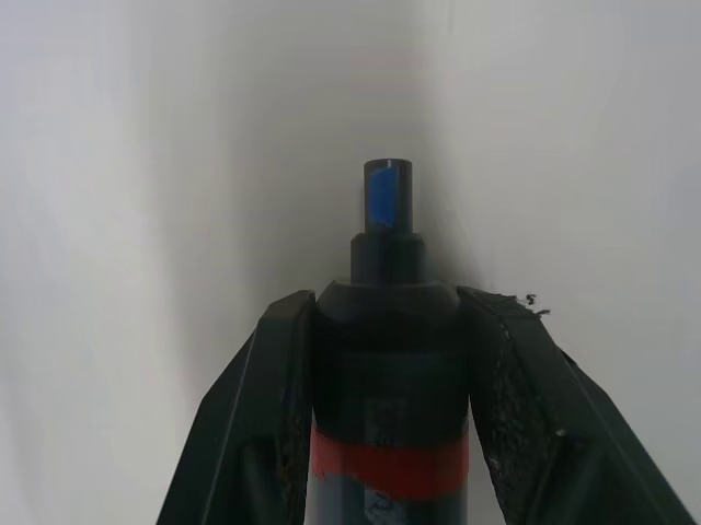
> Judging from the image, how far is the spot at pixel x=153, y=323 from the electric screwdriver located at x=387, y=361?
I get 74mm.
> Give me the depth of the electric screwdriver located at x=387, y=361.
The camera is 80mm from the electric screwdriver located at x=387, y=361.
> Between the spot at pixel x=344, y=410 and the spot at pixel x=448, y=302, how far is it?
About 31mm, straight-line.
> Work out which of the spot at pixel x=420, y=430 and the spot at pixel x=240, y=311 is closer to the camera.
I'd say the spot at pixel x=420, y=430.
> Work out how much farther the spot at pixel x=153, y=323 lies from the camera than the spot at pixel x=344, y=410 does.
Looks like 38mm.
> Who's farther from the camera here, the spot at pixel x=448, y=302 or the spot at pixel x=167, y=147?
That would be the spot at pixel x=167, y=147.
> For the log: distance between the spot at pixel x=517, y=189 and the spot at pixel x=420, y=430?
Straight line: 59mm.
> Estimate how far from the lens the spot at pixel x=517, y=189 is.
The spot at pixel x=517, y=189 sits about 101mm away.
